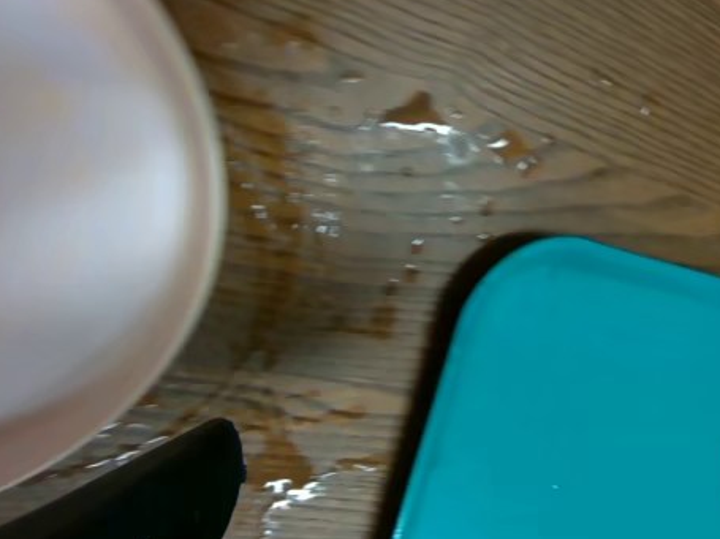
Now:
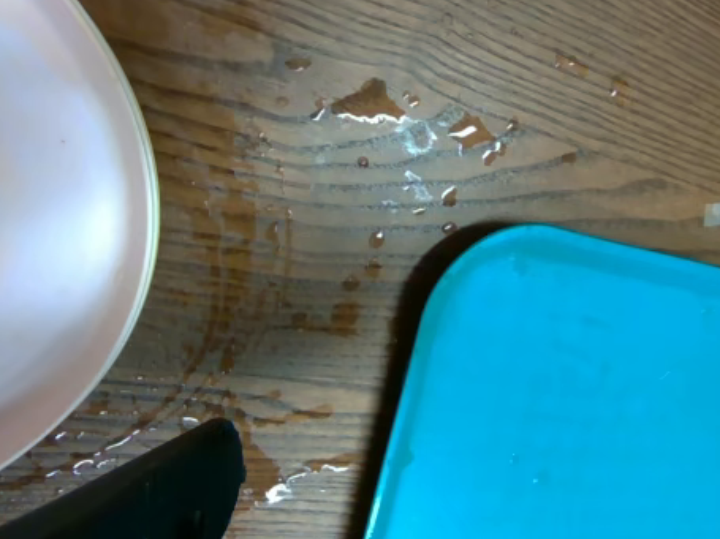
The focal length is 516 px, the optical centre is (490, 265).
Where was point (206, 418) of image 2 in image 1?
[247, 415]
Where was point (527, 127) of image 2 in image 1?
[563, 142]
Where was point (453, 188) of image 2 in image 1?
[490, 199]
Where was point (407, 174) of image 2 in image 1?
[448, 184]
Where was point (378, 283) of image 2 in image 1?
[416, 289]
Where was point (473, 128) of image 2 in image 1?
[506, 141]
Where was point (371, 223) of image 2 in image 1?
[411, 230]
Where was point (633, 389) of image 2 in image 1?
[653, 400]
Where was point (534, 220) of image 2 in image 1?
[566, 232]
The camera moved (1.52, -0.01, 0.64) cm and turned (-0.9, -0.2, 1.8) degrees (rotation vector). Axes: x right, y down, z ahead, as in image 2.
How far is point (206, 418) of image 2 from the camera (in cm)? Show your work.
In image 1: (247, 415)
Lens distortion: small
With the camera's turn undone = (247, 415) rotated by (0.9, 0.2, -1.8) degrees = (255, 413)
Shift in x = 255 - 206 = 49 px
Pixels from centre = 255 - 490 = -235 px
Depth = (focal length * move right - pixels from centre * move ahead) / shift = (516 * 1.52 - (-235) * 0.64) / 49 = (784.32 - (-150.4)) / 49 = 934.72 / 49 = 19.1 cm
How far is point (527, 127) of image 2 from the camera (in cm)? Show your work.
In image 1: (563, 142)
Lens distortion: small
With the camera's turn undone = (563, 142) rotated by (0.9, 0.2, -1.8) degrees = (561, 131)
Shift in x = 561 - 527 = 34 px
Pixels from centre = 561 - 490 = 71 px
Depth = (focal length * move right - pixels from centre * move ahead) / shift = (516 * 1.52 - 71 * 0.64) / 34 = (784.32 - 45.44) / 34 = 738.88 / 34 = 21.7 cm
